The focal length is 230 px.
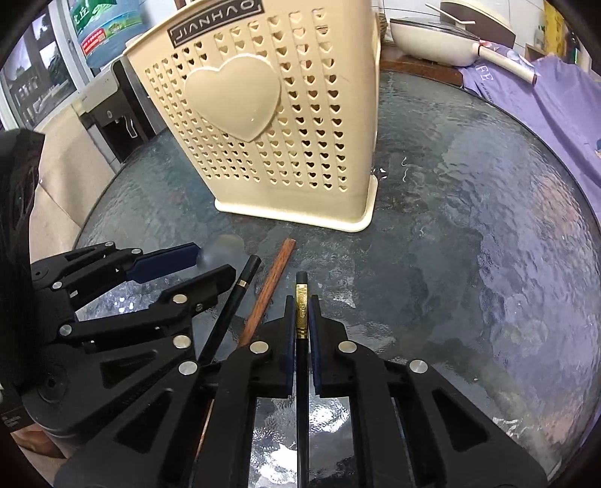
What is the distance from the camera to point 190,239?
185 mm

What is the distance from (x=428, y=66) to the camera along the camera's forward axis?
40.9cm

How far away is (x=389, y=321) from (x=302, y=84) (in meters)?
0.13

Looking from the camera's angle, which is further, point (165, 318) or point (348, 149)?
point (348, 149)

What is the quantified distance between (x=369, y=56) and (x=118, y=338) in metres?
0.15

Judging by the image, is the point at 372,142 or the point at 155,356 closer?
the point at 155,356

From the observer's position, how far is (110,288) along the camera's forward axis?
0.361 ft

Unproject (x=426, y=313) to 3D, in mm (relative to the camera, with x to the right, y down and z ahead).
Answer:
(74, 42, 118)

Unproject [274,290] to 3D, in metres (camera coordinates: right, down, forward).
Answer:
(-0.016, 0.031, 0.144)

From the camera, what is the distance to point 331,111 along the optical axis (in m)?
0.09

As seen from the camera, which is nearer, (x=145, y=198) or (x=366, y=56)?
(x=366, y=56)

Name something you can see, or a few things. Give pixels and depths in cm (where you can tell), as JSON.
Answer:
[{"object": "gold band", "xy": [301, 300]}, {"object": "white pan", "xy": [432, 41]}, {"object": "brown wooden chopstick", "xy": [272, 282], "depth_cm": 14.2}]

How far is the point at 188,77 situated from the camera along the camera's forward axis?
0.09 meters

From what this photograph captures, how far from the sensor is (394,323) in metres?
0.12

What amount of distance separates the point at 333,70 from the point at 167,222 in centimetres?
20.4

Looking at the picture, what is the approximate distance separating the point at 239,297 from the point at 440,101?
1.309ft

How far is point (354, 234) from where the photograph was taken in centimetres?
15.8

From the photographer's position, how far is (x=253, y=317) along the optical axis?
0.13 metres
